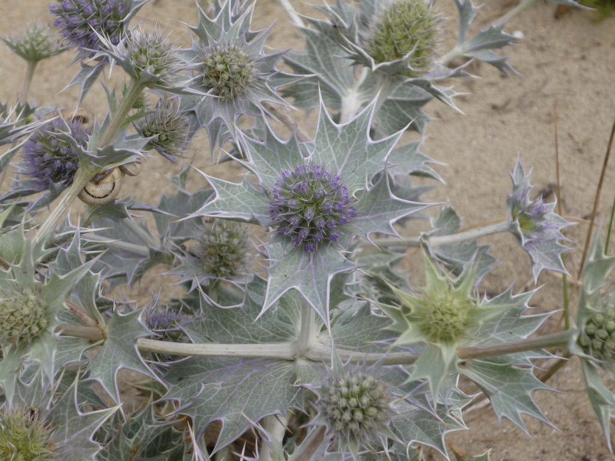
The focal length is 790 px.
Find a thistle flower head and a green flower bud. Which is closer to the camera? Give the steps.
Thistle flower head: pixel (536, 224), depth ≈ 28.1 cm
Green flower bud: pixel (354, 406), depth ≈ 20.2 cm
Depths: 20.2 < 28.1
Closer to the camera: green flower bud
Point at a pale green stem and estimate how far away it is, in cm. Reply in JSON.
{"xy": [90, 170], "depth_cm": 22.6}
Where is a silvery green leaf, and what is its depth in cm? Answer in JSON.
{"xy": [232, 392], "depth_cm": 23.8}
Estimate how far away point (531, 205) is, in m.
0.281
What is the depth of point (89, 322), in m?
0.216
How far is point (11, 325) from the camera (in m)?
0.196
